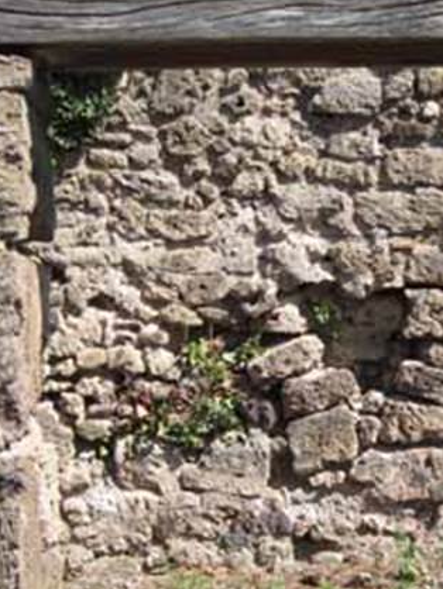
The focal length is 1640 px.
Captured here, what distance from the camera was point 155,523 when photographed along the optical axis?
7635 millimetres

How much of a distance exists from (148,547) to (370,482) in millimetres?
1084

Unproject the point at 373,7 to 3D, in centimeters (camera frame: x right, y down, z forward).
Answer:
(32, -61, 353)

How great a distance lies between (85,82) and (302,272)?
4.31 ft

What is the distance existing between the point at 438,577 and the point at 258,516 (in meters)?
0.88

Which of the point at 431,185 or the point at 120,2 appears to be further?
the point at 431,185

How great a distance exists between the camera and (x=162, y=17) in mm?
3554

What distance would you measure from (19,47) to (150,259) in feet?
13.4

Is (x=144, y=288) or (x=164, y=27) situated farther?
(x=144, y=288)

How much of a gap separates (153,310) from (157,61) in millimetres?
3769

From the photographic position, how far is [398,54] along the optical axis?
12.2 ft

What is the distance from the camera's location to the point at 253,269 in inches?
301

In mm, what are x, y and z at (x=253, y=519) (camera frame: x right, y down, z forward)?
(147, 1051, 7607)

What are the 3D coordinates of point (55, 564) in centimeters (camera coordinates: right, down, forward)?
(-40, 64, 389)

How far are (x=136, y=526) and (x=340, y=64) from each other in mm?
4090

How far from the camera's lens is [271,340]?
7.69m

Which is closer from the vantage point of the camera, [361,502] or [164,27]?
[164,27]

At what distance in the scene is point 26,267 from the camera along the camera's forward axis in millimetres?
3646

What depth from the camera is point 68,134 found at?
7649mm

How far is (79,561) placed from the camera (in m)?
7.62

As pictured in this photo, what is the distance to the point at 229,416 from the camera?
7.59 metres
